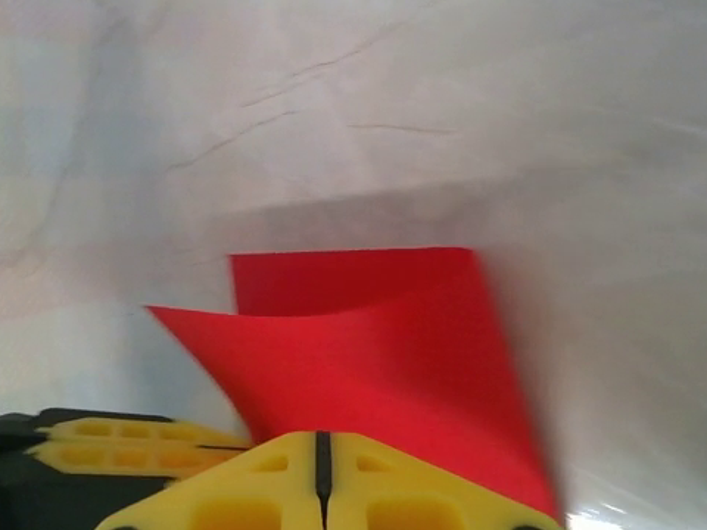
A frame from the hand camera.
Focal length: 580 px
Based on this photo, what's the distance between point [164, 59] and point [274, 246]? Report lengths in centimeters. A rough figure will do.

8 centimeters.

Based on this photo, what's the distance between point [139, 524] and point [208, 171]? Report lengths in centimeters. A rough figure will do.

12 centimeters.

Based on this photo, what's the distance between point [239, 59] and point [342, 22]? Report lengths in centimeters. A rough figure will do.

4 centimeters.

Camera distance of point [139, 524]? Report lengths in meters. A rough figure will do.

0.06 meters.

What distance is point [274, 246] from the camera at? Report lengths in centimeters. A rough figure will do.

15 centimeters.

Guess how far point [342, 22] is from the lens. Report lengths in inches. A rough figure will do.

5 inches.

